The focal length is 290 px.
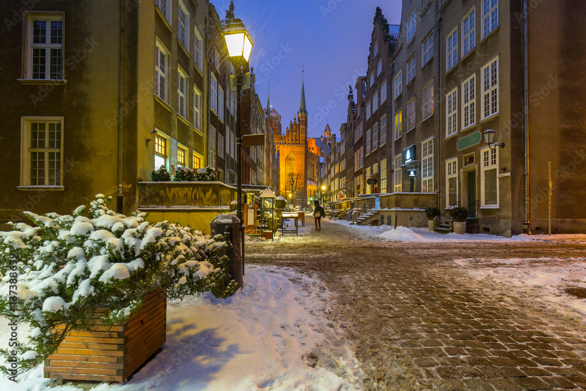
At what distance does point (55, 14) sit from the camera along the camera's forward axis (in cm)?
1013

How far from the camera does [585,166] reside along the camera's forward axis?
12125mm

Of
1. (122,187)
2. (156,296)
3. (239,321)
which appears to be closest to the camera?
(156,296)

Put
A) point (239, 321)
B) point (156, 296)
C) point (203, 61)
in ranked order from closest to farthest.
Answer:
point (156, 296) → point (239, 321) → point (203, 61)

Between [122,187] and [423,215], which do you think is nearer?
[122,187]

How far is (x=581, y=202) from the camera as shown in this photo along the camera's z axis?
12000mm

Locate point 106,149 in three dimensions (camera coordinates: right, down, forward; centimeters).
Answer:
(-646, -160, 991)

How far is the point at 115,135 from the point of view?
9.91 meters

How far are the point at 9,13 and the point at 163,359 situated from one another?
46.4 ft

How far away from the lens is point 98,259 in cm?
199

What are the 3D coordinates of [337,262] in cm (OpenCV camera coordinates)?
(118, 175, 752)

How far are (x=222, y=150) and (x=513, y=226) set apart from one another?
57.7 feet

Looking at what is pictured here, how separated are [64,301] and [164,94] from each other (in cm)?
1205

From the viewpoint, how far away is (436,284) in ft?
17.5

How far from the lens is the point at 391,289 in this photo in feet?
16.6

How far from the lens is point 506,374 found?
248cm

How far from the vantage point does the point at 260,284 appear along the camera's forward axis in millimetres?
5098

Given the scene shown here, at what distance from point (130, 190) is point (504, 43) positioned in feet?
53.2

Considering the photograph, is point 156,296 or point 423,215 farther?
point 423,215

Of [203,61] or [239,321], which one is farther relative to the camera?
[203,61]

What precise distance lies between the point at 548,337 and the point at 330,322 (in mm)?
2397

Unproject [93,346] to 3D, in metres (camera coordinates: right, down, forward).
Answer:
(-1.49, 1.13, 2.14)

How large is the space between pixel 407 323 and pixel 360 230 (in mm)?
13979
